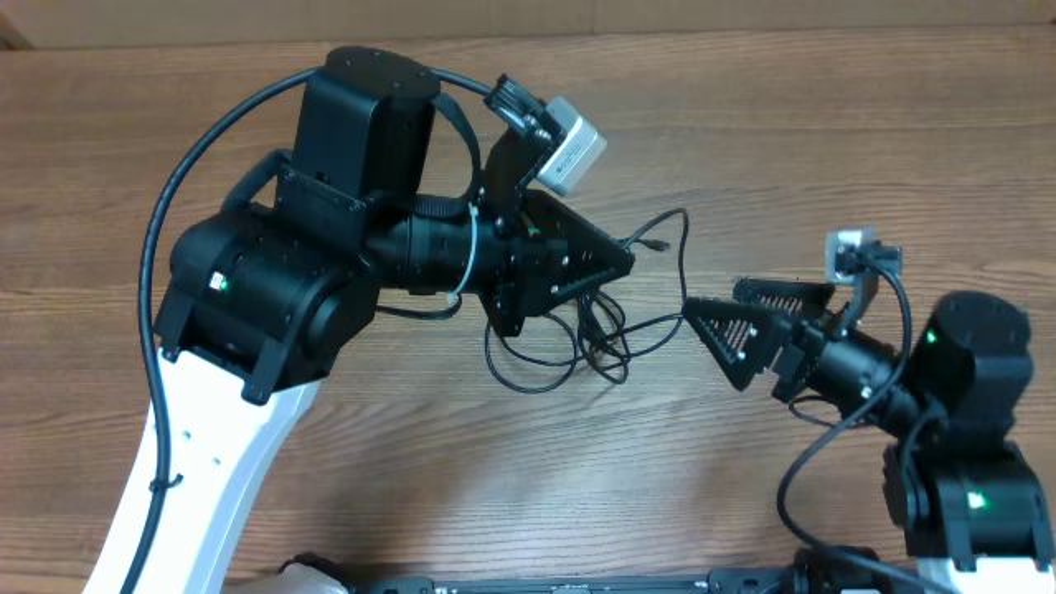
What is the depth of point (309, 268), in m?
0.340
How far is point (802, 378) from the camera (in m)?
0.565
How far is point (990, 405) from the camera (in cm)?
46.9
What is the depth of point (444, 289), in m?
0.438
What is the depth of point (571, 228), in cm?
44.2
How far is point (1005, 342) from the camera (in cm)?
46.2
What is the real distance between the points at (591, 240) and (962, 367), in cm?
24.4
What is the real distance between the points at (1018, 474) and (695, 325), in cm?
23.1
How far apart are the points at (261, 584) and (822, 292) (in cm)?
50.2
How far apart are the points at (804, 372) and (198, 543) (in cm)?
41.7
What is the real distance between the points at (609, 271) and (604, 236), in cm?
2.4
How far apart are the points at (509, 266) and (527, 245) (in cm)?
2.5
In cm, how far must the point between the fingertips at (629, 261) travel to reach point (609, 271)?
1.9
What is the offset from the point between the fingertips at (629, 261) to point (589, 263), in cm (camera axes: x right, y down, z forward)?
-2.6, 0.1, -0.2
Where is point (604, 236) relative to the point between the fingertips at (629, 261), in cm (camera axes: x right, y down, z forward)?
-1.8, -1.5, -2.0
